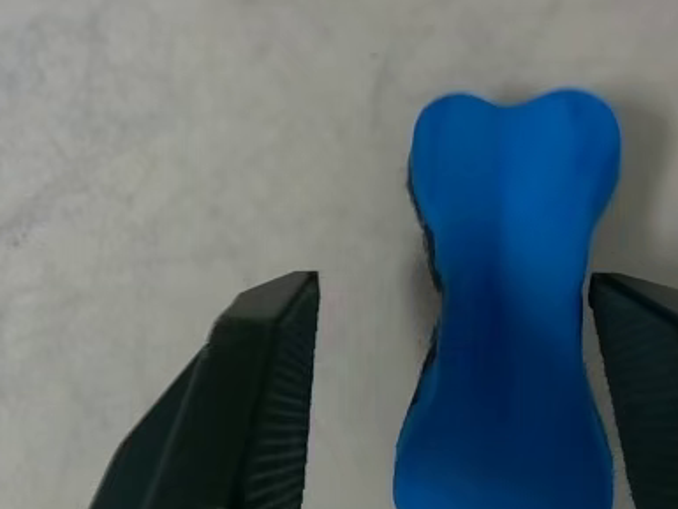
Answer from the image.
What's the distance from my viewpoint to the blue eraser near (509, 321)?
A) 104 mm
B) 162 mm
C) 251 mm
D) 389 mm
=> A) 104 mm
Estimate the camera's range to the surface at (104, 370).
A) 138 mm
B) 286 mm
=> A) 138 mm
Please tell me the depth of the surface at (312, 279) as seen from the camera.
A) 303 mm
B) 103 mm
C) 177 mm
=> B) 103 mm
